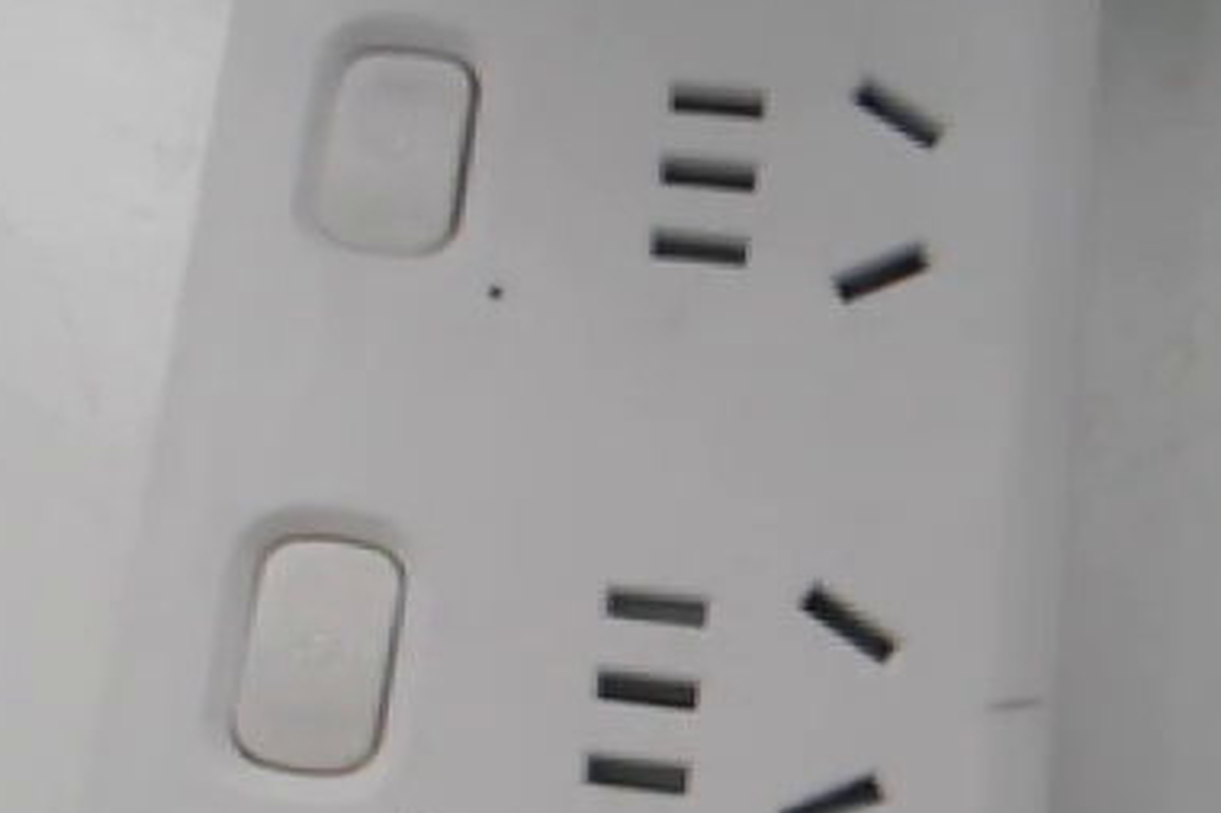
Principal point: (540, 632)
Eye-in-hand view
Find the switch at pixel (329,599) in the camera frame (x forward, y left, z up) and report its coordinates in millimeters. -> (113, 15, 2)
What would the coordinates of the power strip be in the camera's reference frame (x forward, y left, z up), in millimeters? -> (109, -2, -9)
